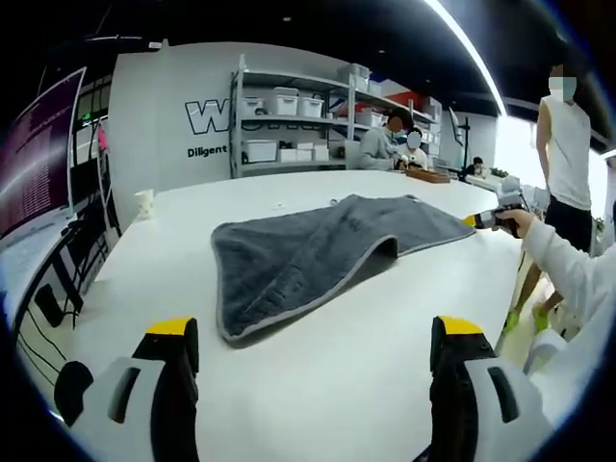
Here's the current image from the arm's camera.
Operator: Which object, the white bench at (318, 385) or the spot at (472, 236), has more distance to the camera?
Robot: the spot at (472, 236)
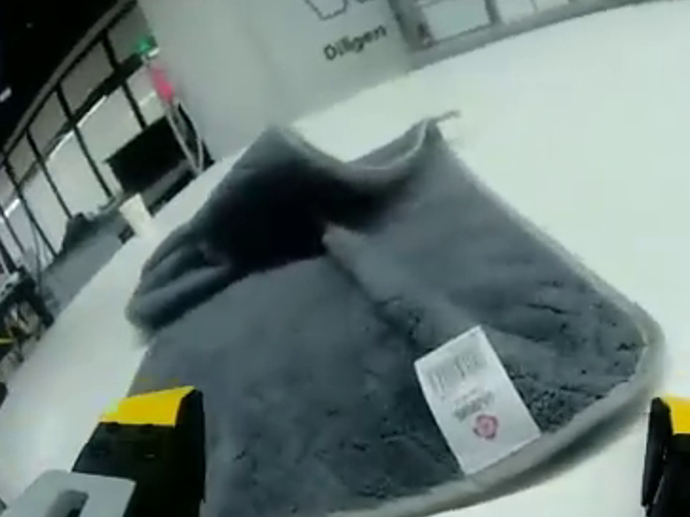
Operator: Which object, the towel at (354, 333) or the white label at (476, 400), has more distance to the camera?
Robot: the towel
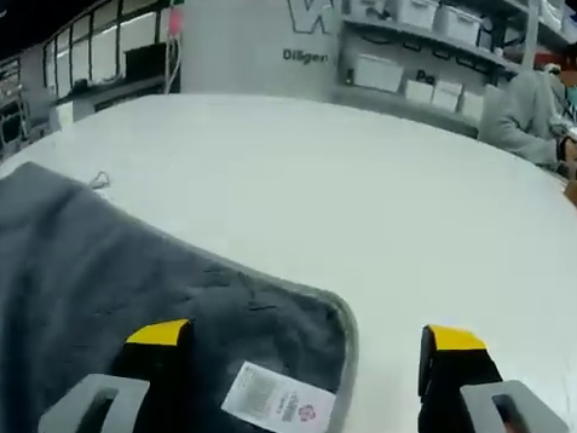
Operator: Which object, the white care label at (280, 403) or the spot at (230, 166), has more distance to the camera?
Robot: the spot at (230, 166)
